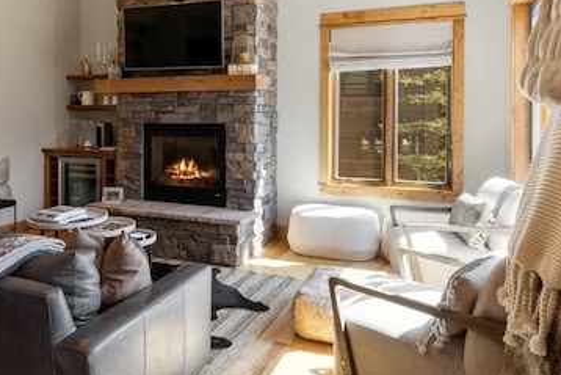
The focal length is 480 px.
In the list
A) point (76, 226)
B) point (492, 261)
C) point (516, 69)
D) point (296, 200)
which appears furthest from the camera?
point (296, 200)

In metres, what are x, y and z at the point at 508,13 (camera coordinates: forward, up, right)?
(4.16, 1.51, 1.95)

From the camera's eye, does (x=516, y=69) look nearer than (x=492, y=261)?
No

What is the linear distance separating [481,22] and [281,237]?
275 cm

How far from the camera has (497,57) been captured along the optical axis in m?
4.26

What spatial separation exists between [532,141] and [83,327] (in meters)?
3.68

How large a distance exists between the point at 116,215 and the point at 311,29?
2.62m

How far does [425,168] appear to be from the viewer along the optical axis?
4.68 meters

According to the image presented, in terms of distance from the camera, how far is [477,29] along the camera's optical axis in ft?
14.1

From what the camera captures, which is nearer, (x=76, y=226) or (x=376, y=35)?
(x=76, y=226)

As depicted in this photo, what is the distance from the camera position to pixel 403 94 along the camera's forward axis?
4649 millimetres

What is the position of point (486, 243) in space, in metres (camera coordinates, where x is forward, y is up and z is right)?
(3.31, -0.35, 1.33)

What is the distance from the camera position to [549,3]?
122 cm

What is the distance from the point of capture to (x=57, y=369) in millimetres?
1542

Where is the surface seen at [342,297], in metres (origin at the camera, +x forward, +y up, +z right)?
(2.23, -0.48, 0.27)

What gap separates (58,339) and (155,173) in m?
3.30

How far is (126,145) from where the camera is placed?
4679mm

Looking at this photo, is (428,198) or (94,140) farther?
(94,140)

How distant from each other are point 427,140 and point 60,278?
3786 millimetres

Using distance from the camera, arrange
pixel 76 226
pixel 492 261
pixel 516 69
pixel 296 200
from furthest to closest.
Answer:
pixel 296 200 → pixel 516 69 → pixel 76 226 → pixel 492 261

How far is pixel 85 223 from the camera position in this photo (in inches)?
131

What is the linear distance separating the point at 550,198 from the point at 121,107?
424cm

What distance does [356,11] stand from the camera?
4530mm
